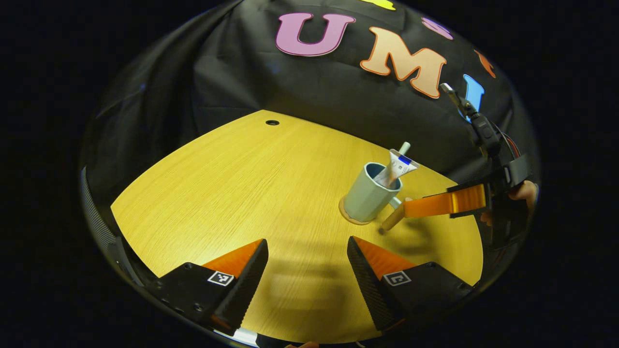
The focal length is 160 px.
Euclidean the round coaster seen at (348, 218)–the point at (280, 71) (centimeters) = 67.6
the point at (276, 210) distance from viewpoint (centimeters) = 25.7
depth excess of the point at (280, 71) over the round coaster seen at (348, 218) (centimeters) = 23.7
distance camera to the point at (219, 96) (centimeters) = 55.1
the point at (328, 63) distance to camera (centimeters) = 45.2
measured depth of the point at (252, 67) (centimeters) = 49.5
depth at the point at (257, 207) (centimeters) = 25.1
